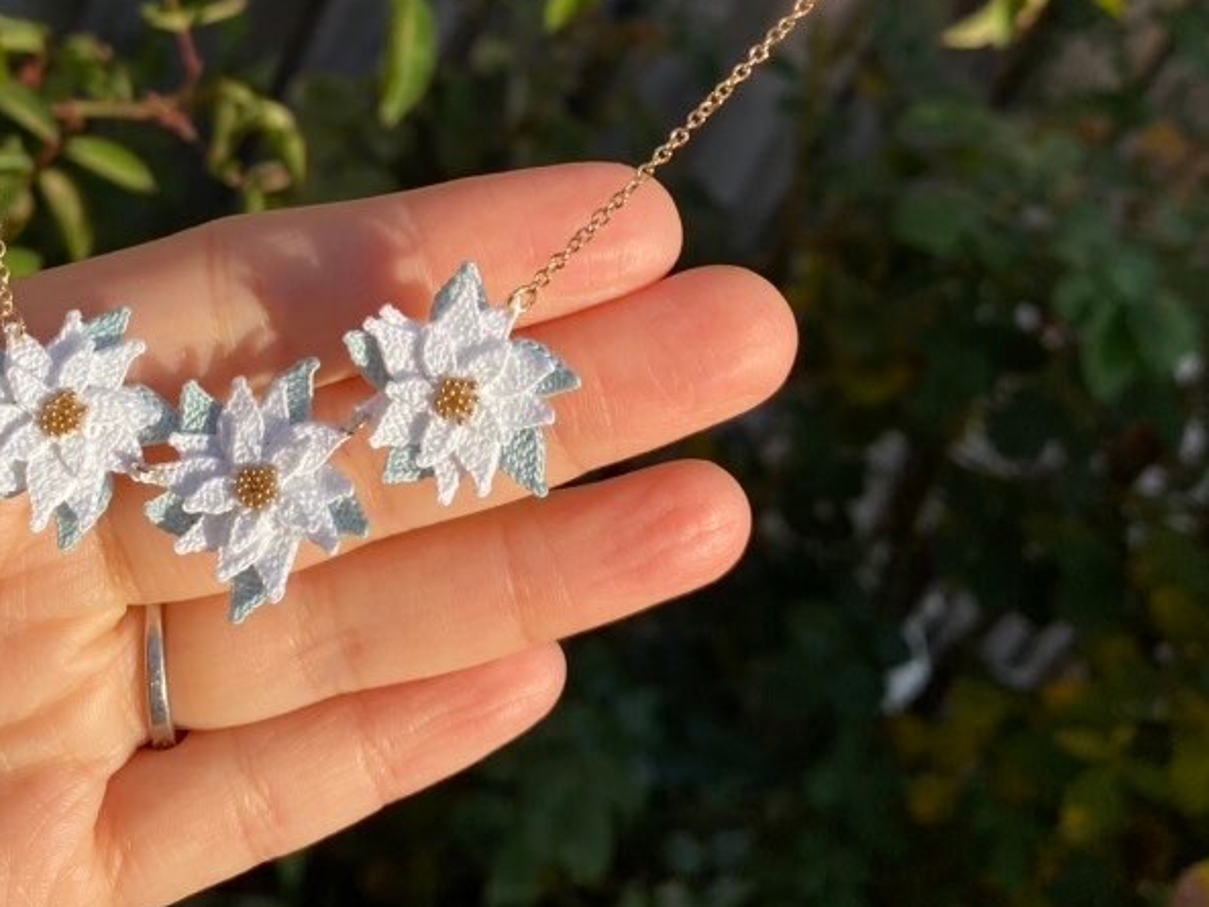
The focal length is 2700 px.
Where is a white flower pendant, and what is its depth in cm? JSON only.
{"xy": [253, 484], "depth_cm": 33.6}
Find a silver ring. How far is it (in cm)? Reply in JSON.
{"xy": [158, 679], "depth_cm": 36.0}
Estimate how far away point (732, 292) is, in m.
0.349
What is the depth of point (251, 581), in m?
0.338
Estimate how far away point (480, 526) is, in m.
0.359
